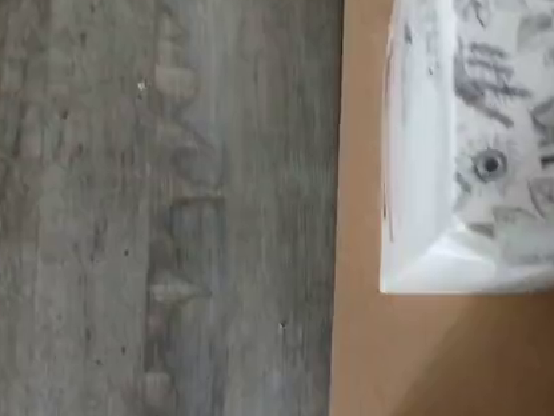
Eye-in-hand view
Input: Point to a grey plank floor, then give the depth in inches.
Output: x=112, y=254, 16.4 inches
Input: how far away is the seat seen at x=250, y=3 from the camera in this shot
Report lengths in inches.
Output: I can't see the seat here.
